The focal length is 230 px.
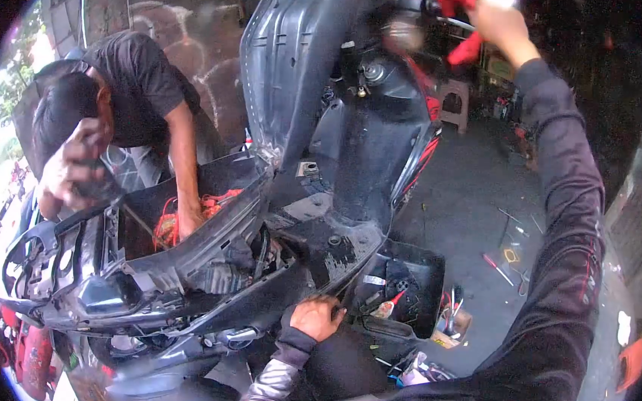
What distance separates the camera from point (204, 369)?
49.8 centimetres

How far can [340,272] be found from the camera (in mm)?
694

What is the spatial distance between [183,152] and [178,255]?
0.227 m

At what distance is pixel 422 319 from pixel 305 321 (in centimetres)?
57.1

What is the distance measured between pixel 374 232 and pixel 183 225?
0.622m

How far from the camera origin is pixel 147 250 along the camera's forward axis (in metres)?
0.387

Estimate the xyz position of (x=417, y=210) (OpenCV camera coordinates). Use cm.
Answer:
(51.9, 5.2, 117.0)

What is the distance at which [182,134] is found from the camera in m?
0.437

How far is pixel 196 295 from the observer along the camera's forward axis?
0.400 metres

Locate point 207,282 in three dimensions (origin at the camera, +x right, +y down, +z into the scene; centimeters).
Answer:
(-22.4, 15.9, 39.9)

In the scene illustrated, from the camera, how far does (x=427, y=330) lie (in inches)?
27.71

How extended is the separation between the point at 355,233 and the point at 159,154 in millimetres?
801

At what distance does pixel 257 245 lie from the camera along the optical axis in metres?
0.510

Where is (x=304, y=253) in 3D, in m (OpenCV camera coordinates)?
(-0.056, 0.174, 0.748)

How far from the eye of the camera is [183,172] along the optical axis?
440mm

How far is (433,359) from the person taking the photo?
658 millimetres

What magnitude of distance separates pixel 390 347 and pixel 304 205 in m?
0.663
